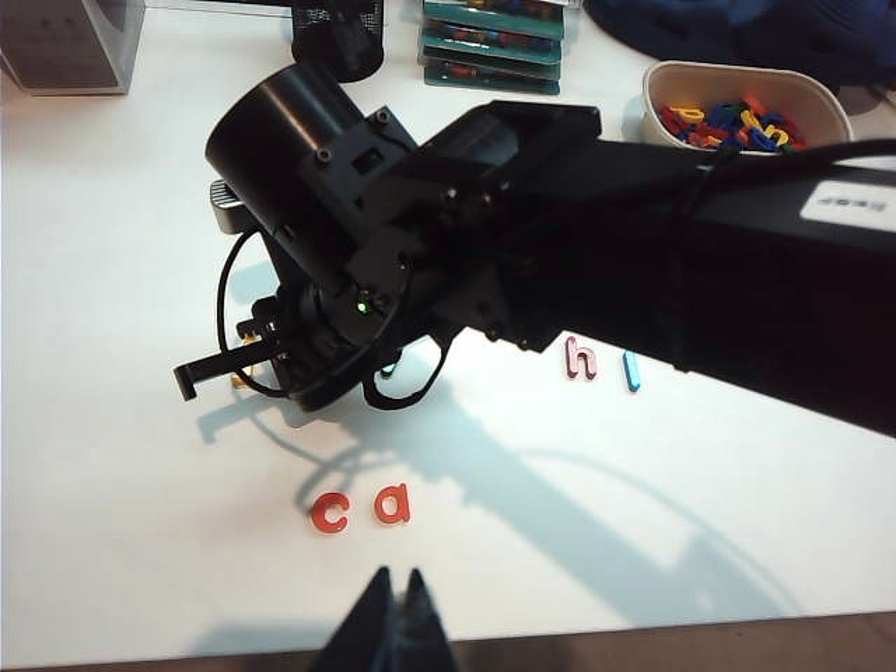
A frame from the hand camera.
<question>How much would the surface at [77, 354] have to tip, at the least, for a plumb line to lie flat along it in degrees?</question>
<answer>90°</answer>
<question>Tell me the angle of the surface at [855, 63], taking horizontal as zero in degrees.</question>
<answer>79°</answer>
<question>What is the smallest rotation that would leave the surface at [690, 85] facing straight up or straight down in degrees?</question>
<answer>75°</answer>
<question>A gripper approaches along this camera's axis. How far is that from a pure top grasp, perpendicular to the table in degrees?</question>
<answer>30°</answer>
